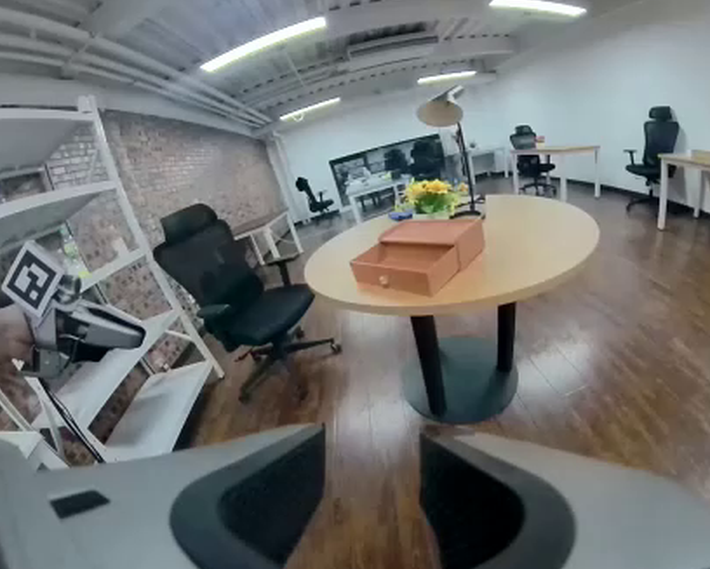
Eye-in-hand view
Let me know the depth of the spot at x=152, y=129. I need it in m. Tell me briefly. About 2.16 metres from the camera.
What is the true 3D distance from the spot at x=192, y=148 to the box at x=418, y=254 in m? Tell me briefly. Approximately 3.60 metres.
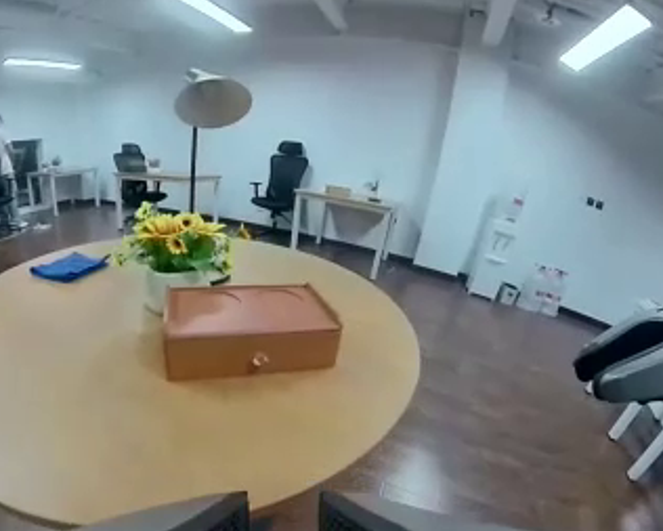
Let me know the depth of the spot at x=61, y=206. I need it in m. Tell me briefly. About 4.27 metres from the camera.
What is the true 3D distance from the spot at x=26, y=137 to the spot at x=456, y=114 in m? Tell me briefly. Approximately 5.67 metres.
